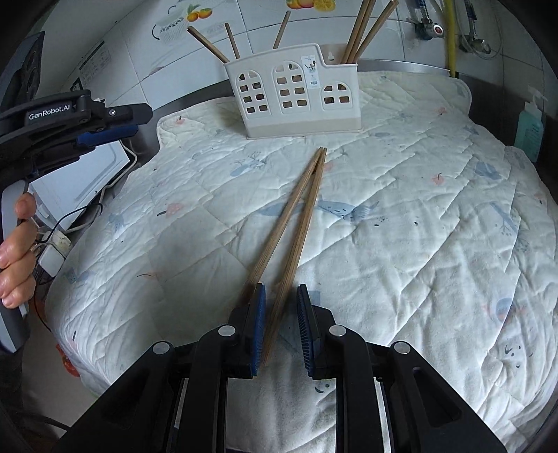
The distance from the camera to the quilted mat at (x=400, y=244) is 5.2 in.
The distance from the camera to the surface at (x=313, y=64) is 8.5 in.
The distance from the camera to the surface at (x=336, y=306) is 4.6 in.
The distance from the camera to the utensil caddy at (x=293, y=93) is 10.1 in.
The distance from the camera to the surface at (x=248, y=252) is 6.4 in.
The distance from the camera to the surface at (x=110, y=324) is 5.4 in.
